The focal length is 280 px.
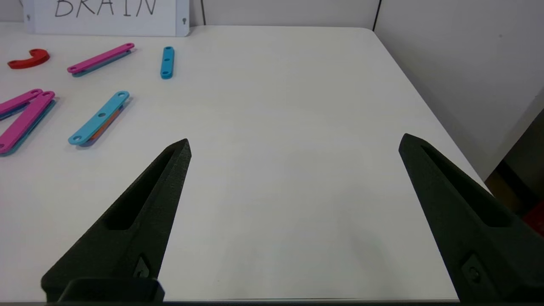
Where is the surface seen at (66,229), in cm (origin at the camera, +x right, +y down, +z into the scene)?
(-18.6, 6.5, 24.6)

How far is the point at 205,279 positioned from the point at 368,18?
25.74 inches

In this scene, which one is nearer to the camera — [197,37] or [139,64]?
[139,64]

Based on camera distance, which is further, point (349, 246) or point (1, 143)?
point (1, 143)

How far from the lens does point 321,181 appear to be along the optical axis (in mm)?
291

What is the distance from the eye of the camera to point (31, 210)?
0.261 meters

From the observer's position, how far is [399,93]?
432 millimetres

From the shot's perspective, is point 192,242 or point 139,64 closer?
point 192,242

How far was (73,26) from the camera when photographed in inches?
23.55

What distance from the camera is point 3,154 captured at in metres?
0.320

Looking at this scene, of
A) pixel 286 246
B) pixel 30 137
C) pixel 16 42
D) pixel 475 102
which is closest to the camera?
pixel 286 246

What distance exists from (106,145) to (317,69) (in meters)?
0.350

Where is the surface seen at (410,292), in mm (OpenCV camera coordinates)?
(103, 103, 209)

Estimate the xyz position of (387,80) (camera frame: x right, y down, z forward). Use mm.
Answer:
(190, -126, 462)

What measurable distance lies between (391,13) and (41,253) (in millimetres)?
685

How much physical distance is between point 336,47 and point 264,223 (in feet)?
1.442

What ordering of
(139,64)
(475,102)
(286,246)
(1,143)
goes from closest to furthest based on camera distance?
(286,246) → (1,143) → (475,102) → (139,64)

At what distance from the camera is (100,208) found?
264 mm

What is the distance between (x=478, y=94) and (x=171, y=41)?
566mm

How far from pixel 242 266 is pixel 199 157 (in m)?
0.141

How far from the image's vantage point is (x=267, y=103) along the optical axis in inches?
16.02

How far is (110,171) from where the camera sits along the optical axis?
0.300 m

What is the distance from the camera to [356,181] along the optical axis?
0.292 meters
